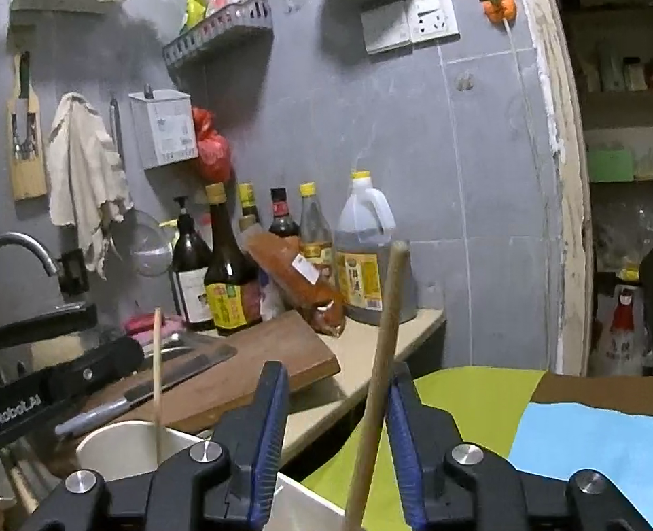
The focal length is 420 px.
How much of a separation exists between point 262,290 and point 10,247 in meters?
0.480

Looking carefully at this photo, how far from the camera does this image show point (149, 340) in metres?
0.735

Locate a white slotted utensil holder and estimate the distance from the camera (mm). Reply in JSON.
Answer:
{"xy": [293, 525], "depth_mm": 169}

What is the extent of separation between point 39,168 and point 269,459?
0.766m

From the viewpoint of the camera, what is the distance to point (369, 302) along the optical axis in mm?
677

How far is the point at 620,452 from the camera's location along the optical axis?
0.245 meters

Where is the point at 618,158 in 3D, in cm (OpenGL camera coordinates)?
(116.2, 42.9, -133.4)

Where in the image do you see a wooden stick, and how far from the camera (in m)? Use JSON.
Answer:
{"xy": [372, 423], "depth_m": 0.111}

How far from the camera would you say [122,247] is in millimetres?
776

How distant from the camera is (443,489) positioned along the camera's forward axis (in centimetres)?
7.3

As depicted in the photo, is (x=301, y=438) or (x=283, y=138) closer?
(x=301, y=438)

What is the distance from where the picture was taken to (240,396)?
417 millimetres

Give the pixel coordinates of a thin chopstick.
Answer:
(157, 383)

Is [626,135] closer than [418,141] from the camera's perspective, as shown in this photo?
No

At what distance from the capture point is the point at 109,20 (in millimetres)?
700

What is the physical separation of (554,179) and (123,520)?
65.3 cm

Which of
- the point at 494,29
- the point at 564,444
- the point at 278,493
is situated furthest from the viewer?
the point at 494,29

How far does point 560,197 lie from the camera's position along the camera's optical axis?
56.2 centimetres

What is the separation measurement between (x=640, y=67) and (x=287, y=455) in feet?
6.348

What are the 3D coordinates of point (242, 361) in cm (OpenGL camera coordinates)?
(-10.8, -12.3, -52.0)
